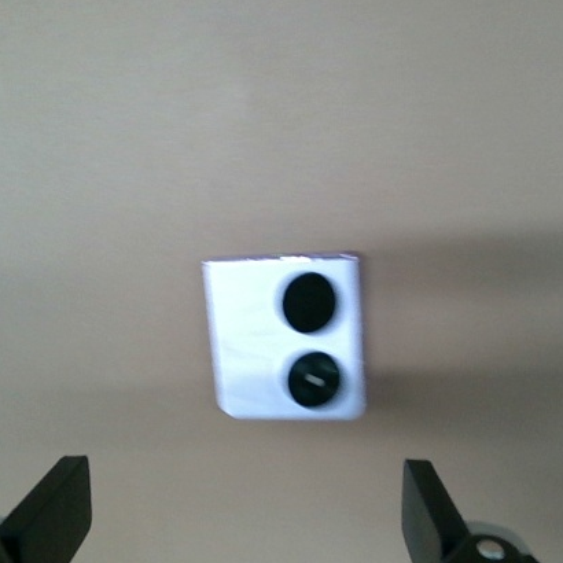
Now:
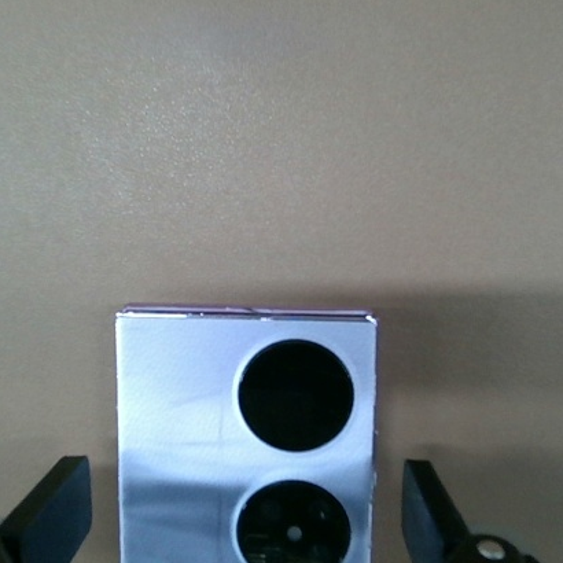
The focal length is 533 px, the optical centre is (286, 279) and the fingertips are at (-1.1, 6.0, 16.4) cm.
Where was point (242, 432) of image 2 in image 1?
[281, 326]
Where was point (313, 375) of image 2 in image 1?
[321, 291]
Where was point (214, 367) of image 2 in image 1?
[262, 290]
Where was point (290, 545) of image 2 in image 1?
[316, 387]
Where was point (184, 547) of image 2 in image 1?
[255, 390]
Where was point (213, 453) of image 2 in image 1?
[267, 338]
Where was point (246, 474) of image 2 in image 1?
[286, 348]
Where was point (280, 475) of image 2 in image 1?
[305, 348]
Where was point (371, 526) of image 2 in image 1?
[362, 375]
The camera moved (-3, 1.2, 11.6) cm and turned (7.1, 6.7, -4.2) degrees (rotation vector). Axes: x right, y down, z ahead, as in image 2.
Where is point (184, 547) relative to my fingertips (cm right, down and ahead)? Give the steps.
Match in image 1: (255, 390)
Lens distortion: small
Without the rotation = (255, 390) rotated by (-7.1, -6.7, 4.2) degrees = (179, 458)
Disparity in y = 458 - 547 = -89 px
Pixels from centre = 458 - 279 = 179 px
Depth = (focal length × move down - pixels from centre × move ahead) / disparity = (533 × 1.2 - 179 × 11.6) / (-89) = (639.6 - 2076.4) / (-89) = -1436.8 / (-89) = 16.1 cm
Right of the camera = (x - centre x) × depth / focal length = (184 - 286) × 16.1 / 533 = -3.1 cm
Down from the camera = (y - centre y) × depth / focal length = (547 - 279) × 16.1 / 533 = 8.1 cm
Offset = (right, down, depth) - fingertips = (-3.1, 8.1, 16.1) - (-1.1, 6.0, 16.4) = (-2.0, 2.1, -0.3) cm
Between the fingers? no
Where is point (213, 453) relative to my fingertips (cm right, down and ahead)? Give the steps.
Match in image 1: (267, 338)
Lens distortion: small
Without the rotation = (267, 338) rotated by (-7.1, -6.7, 4.2) degrees = (196, 403)
Disparity in y = 403 - 453 = -50 px
Pixels from centre = 403 - 279 = 124 px
Depth = (focal length × move down - pixels from centre × move ahead) / disparity = (533 × 1.2 - 124 × 11.6) / (-50) = (639.6 - 1438.4) / (-50) = -798.8 / (-50) = 16.0 cm
Right of the camera = (x - centre x) × depth / focal length = (213 - 286) × 16.0 / 533 = -2.2 cm
Down from the camera = (y - centre y) × depth / focal length = (453 - 279) × 16.0 / 533 = 5.2 cm
Offset = (right, down, depth) - fingertips = (-2.2, 5.2, 16.0) - (-1.1, 6.0, 16.4) = (-1.1, -0.8, -0.4) cm
Between the fingers? yes
